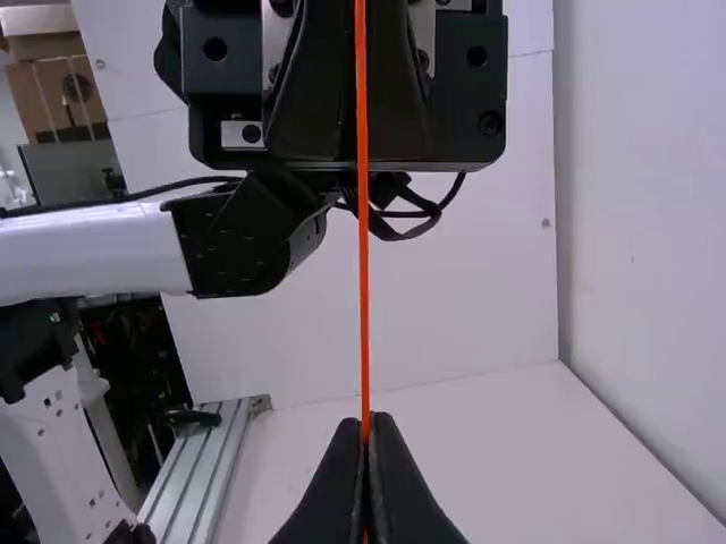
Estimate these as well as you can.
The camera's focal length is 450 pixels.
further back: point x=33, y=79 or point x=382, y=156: point x=33, y=79
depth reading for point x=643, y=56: 58.7 cm
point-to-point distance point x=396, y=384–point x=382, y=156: 84.4 cm
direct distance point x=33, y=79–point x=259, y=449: 239.9 cm
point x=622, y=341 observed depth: 74.0 cm
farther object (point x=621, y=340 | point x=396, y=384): point x=396, y=384
